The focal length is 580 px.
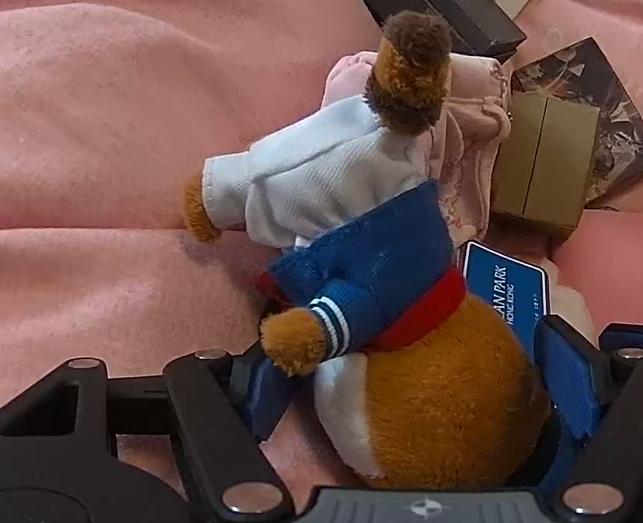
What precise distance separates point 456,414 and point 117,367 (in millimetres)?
78

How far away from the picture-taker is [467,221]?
0.22 m

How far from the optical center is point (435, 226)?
12.9 centimetres

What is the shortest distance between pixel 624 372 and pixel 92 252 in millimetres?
121

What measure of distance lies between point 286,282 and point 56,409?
0.06 meters

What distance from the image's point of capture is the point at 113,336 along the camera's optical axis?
132mm

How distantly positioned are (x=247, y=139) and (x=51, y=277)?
0.08 meters

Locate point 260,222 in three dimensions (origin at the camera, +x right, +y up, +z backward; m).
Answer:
(-0.014, 0.009, -0.135)

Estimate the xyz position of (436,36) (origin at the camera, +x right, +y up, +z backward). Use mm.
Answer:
(21, 43, -105)

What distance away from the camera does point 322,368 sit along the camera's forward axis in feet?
0.43

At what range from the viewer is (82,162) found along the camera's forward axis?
143 millimetres

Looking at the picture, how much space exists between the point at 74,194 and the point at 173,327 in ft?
0.14

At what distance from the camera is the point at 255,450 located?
7.7 cm

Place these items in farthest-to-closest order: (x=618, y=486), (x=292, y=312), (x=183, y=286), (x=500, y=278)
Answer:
(x=500, y=278) → (x=183, y=286) → (x=292, y=312) → (x=618, y=486)

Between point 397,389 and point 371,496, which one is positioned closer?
point 371,496

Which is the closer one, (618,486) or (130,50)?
(618,486)

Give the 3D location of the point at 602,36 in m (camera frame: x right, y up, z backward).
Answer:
(0.177, 0.143, -0.320)

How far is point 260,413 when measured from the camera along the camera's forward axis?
4.08 inches

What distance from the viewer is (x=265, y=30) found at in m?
0.19

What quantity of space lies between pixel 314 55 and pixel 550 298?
0.434 feet

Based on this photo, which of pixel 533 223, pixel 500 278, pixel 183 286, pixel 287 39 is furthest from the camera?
pixel 533 223

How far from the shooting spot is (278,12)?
0.19 meters
